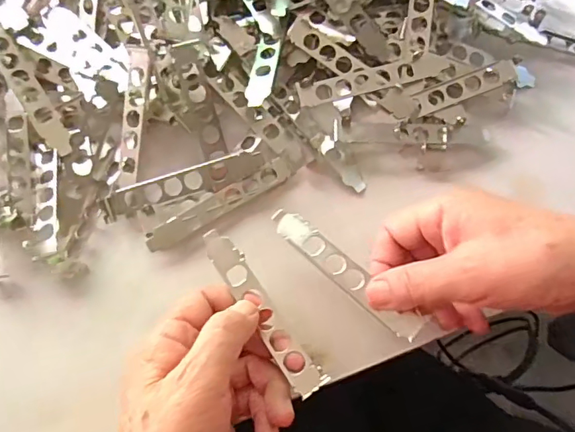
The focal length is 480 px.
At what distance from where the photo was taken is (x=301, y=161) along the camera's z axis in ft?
1.225

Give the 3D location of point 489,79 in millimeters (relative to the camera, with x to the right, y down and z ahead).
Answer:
(157, -107, 361)

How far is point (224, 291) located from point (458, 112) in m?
0.223

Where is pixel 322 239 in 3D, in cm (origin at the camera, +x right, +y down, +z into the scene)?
(2.4, 1.5, 32.0)

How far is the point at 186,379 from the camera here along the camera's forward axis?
25.5 cm

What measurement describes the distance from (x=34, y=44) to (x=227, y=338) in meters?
0.284

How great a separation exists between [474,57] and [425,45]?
4.9 cm

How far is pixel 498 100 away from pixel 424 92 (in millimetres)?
60

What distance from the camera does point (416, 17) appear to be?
363 mm

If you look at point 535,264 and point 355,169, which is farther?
point 355,169

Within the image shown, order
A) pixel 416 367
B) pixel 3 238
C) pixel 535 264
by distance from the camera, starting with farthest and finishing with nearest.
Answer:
pixel 416 367 → pixel 3 238 → pixel 535 264

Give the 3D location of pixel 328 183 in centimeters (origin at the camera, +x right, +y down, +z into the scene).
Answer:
(3.2, -2.5, 36.7)

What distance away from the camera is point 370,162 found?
36.9cm

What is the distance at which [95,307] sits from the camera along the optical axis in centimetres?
36.2

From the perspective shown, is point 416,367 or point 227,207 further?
point 416,367

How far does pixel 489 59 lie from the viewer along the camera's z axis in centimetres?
37.6

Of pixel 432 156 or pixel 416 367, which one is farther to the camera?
pixel 416 367

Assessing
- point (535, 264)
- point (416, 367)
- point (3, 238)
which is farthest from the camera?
point (416, 367)

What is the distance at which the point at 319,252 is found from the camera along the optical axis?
1.041ft

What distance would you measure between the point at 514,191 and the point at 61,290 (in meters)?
0.345

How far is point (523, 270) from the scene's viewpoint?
0.780 ft

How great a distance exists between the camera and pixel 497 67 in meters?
0.358

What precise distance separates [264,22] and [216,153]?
112 mm
